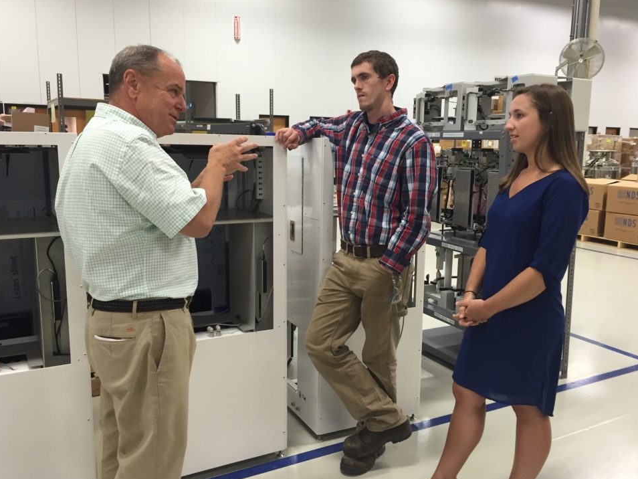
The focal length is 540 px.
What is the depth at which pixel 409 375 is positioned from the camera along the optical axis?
297 cm

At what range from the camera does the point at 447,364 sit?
387 centimetres

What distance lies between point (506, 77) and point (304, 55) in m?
6.91

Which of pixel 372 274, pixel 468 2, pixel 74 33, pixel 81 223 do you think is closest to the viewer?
pixel 81 223

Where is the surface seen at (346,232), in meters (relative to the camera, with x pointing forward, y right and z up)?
(2.51, 0.13, 0.03)

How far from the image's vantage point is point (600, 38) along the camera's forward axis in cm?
1377

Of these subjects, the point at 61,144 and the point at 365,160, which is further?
the point at 365,160

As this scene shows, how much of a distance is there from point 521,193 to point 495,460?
4.84 feet

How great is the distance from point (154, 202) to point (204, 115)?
781cm

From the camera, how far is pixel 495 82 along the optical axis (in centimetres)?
356

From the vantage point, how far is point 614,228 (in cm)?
795

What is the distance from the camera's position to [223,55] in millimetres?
9088

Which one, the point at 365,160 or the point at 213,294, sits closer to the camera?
the point at 365,160

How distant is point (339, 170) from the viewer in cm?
258

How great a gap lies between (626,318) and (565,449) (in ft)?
8.61

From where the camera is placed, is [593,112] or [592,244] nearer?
[592,244]

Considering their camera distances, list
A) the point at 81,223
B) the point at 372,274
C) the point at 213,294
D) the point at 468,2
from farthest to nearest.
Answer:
1. the point at 468,2
2. the point at 213,294
3. the point at 372,274
4. the point at 81,223

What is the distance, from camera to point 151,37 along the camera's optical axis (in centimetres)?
859

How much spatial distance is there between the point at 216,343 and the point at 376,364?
75cm

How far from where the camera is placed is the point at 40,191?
8.31 feet

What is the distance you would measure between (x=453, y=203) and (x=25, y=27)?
273 inches

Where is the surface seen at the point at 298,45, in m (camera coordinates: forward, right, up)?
(9.71, -0.37, 3.51)

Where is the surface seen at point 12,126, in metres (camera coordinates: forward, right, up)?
(2.30, -1.30, 0.48)
